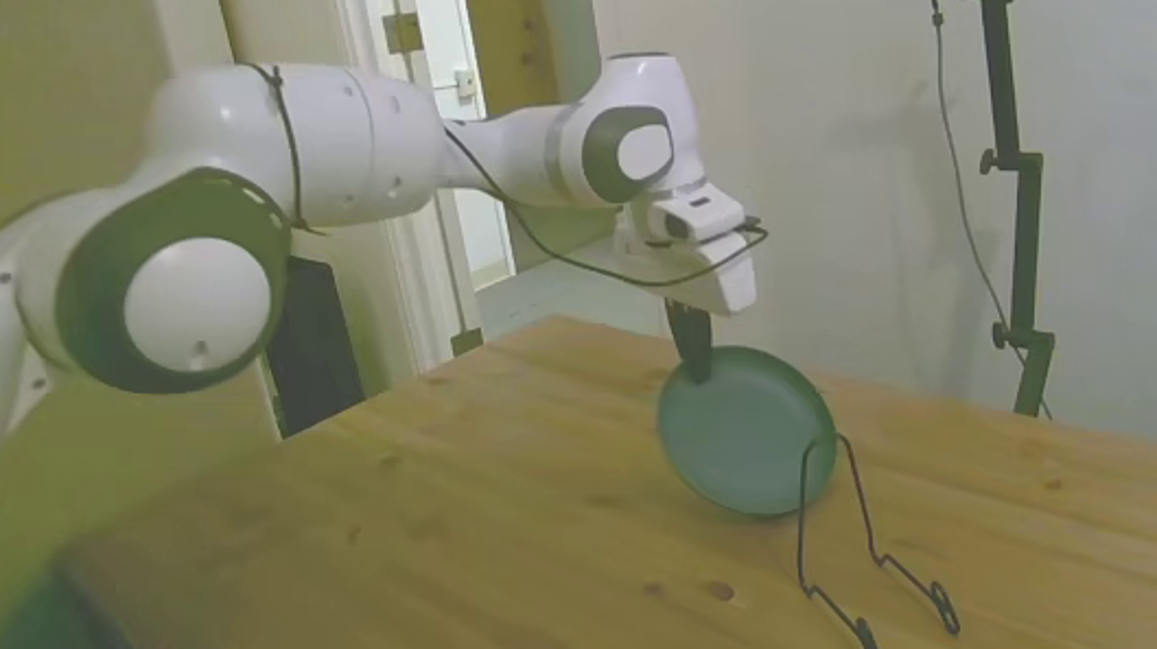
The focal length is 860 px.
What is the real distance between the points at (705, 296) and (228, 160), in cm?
46.1
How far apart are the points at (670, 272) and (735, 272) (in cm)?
9.2
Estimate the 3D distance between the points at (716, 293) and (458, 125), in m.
0.284
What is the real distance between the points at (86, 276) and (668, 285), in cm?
55.3
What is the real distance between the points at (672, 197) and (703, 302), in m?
0.108
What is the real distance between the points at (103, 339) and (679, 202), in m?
0.509
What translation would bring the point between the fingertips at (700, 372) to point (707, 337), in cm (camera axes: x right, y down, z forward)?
0.6, -4.1, -2.2
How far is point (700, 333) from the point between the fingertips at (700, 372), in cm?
5.5
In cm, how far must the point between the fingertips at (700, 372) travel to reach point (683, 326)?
5.8
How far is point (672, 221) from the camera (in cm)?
82.0
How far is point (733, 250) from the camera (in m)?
0.816
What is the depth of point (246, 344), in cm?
45.1
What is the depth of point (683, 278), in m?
0.865
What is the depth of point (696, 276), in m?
0.843
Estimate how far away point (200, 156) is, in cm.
49.3
